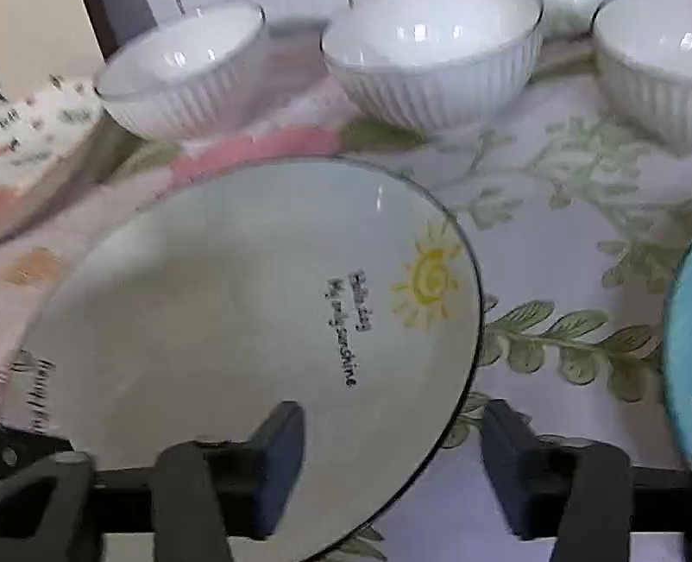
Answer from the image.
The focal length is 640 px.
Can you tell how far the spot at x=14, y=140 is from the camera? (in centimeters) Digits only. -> 50
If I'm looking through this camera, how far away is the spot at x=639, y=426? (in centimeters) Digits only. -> 20
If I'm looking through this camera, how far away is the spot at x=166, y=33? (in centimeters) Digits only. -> 43
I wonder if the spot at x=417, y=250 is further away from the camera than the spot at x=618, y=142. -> no
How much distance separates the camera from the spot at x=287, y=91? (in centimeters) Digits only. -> 43
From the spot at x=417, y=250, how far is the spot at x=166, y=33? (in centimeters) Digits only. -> 29
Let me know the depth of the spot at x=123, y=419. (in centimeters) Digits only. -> 26
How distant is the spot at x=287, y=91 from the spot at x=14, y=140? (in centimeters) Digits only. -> 26
